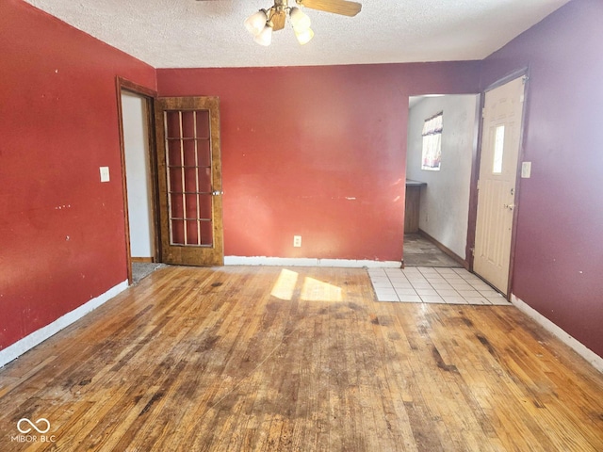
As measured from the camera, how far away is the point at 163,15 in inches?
112

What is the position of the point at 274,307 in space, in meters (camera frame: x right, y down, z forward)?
(-0.24, 0.74, 3.32)

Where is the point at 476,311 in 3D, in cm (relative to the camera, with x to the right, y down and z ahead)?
(154, 75, 324)

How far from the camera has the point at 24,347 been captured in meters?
2.52

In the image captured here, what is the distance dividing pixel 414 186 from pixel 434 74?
262 cm

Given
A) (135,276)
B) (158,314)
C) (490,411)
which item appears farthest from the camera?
(135,276)

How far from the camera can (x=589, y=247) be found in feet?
7.98

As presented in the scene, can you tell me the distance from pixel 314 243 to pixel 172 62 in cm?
270

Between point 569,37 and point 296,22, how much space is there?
1.99m

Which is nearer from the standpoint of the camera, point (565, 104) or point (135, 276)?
point (565, 104)

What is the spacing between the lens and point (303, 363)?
2.39 meters

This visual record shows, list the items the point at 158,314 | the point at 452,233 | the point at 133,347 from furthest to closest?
the point at 452,233
the point at 158,314
the point at 133,347

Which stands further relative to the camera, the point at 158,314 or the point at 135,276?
the point at 135,276

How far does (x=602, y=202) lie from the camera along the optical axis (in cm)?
231

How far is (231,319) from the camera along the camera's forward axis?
10.0ft

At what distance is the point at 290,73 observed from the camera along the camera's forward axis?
4387 mm

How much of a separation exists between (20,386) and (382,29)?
364 centimetres

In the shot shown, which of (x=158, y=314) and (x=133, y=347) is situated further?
(x=158, y=314)

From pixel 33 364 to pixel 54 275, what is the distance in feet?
2.36

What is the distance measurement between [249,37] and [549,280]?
3.26 m

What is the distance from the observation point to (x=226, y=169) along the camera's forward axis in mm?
4613

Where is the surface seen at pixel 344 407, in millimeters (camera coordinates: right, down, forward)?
(228, 967, 1958)

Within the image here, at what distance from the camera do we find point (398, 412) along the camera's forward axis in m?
1.91
